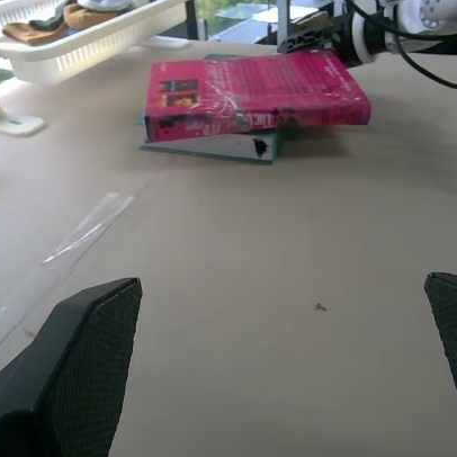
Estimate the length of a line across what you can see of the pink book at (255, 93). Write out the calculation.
Physical span: about 21.1 cm
Endpoints: (146, 103), (357, 85)
Span in the image = sqrt((357 - 146)^2 + (103 - 85)^2) = 212 px
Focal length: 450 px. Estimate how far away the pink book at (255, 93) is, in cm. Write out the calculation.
Depth = focal length * physical span / span in the image = 450 * 21.1 / 212 = 44.8 cm
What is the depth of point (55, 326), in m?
0.074
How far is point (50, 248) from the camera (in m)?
0.370
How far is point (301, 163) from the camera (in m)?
0.461
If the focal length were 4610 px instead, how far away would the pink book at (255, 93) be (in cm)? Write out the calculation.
Depth = focal length * physical span / span in the image = 4610 * 21.1 / 212 = 458.8 cm
